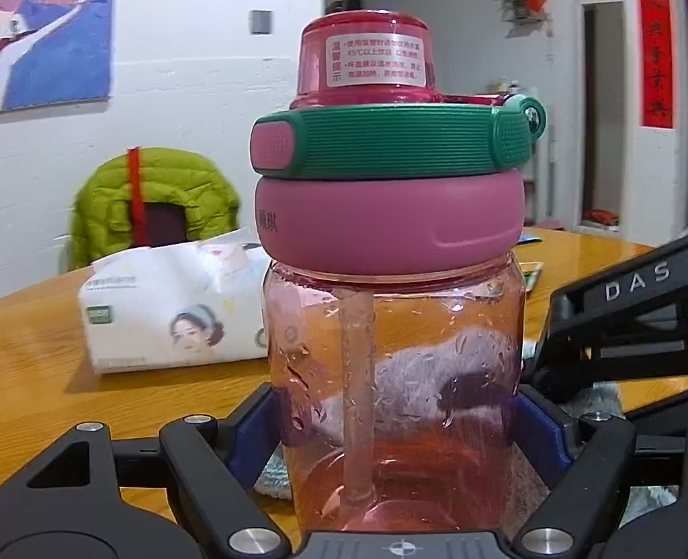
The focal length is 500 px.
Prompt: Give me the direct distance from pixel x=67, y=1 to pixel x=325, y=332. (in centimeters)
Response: Looks like 162.5 centimeters.

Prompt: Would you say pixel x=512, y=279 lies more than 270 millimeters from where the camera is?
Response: Nope.

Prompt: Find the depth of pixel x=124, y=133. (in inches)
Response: Approximately 56.2 inches.

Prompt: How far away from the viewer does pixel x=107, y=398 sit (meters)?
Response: Pixel x=107, y=398 sits about 0.318 meters away.

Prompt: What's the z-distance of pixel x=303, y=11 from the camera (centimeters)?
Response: Depth: 169.6 centimeters.

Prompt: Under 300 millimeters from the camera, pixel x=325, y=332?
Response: Yep.

